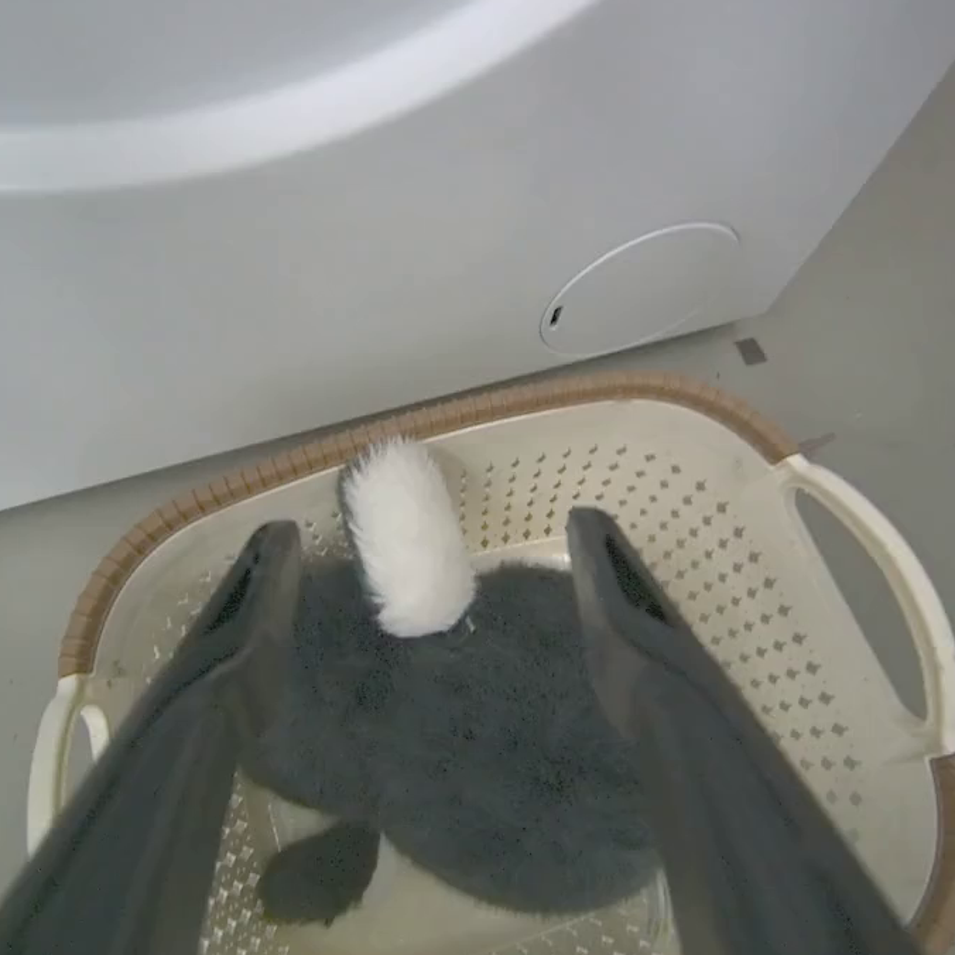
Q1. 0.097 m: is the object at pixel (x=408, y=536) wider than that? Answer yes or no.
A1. no

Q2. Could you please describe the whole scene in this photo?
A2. A two-jawed gripper reaches down into a plastic basket, where fuzzy items lie, a large dark grey one with a white piece on it. The basket has a woven-look brown trim along its rim and perforated sides. It sits on a grey floor against a pale, smooth appliance-like surface with a rounded panel outline.

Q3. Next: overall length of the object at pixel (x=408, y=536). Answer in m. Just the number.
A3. 0.083

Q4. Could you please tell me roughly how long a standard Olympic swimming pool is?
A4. 50 metres

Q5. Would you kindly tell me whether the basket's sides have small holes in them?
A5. Yes, they do.

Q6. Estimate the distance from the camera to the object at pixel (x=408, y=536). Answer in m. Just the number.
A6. 0.277

